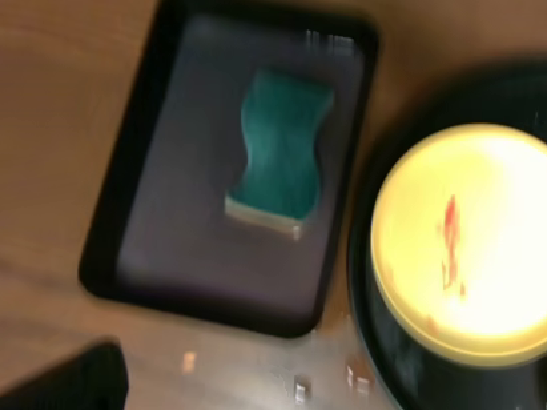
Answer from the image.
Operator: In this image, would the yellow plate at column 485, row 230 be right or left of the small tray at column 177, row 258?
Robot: Right
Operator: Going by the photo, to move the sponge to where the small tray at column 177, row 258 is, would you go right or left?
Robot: Left
